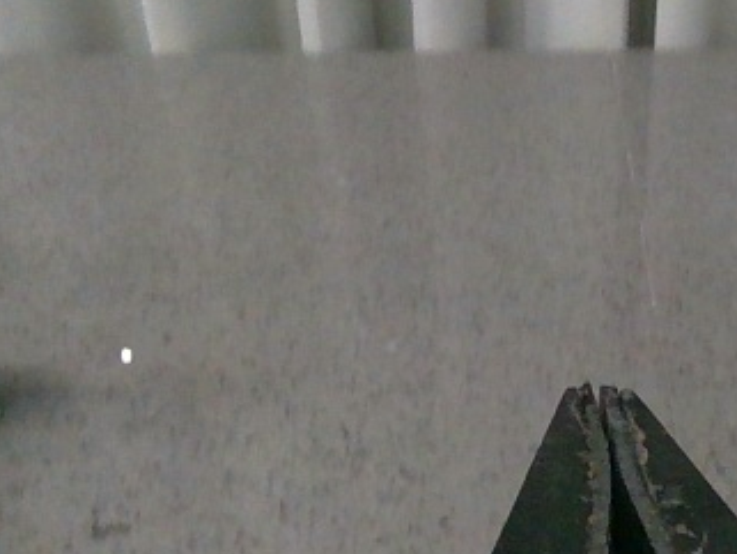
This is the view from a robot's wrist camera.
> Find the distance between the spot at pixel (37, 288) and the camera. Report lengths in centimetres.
Close to 43.7 cm.
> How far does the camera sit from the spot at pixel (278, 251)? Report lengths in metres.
0.445 m, roughly.
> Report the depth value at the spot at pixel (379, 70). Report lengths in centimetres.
It's 63.1 cm away.
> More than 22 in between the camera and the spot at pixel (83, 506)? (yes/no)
no
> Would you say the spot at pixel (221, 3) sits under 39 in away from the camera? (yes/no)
yes
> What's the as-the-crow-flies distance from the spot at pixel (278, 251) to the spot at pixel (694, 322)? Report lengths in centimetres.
19.5 cm or so.
